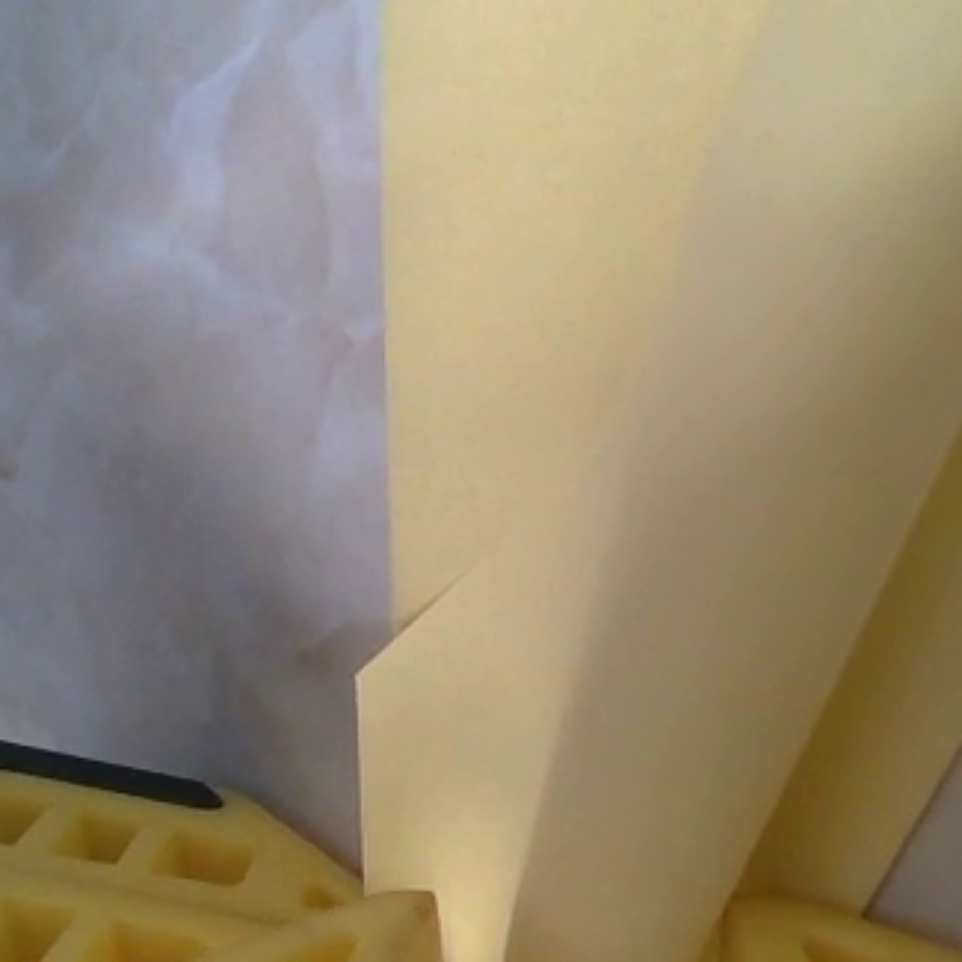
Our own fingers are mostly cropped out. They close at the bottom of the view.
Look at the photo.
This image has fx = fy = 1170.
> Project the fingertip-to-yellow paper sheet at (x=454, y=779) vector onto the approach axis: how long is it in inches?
0.8 inches.
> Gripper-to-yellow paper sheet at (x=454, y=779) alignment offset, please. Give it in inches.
Left: 0.5 inches / up: 0.1 inches.
